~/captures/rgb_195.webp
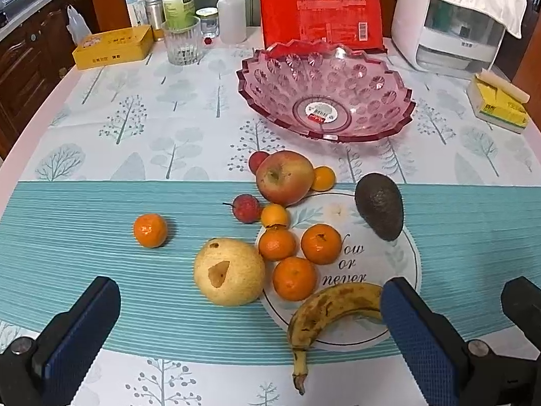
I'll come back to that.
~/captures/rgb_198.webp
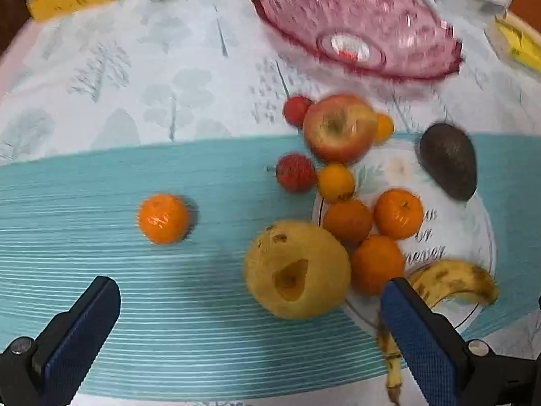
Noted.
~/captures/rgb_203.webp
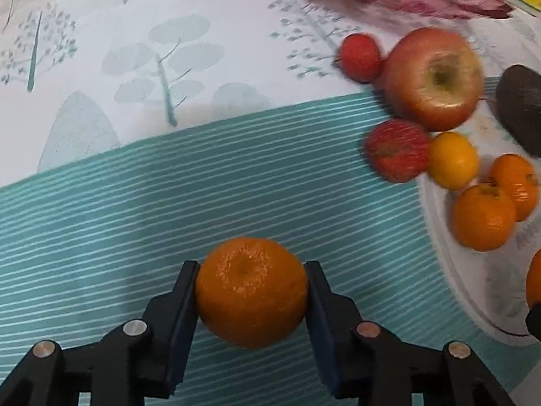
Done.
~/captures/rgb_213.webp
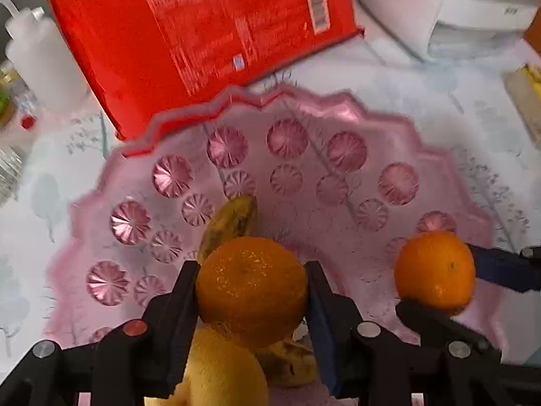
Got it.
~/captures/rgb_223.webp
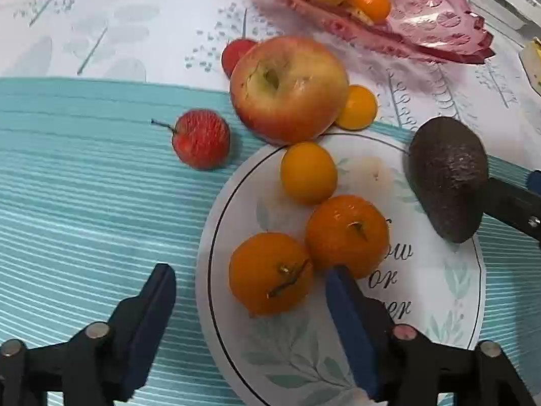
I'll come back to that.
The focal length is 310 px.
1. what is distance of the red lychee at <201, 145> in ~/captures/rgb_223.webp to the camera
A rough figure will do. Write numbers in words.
One hundred sixty millimetres
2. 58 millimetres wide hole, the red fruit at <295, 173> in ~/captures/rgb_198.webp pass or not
Yes
